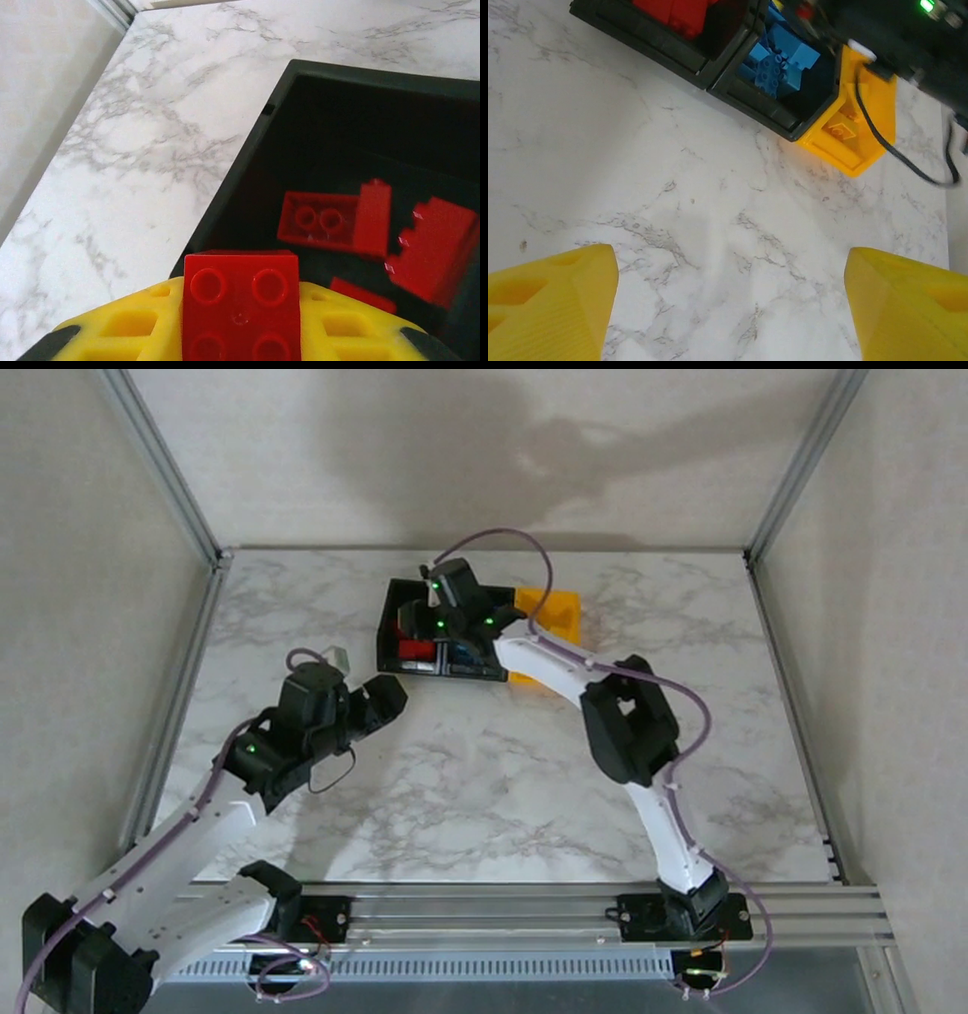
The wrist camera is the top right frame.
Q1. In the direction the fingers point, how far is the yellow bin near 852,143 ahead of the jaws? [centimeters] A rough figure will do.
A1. About 31 cm

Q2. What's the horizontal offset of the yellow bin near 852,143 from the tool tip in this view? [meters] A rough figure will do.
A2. 0.15 m to the right

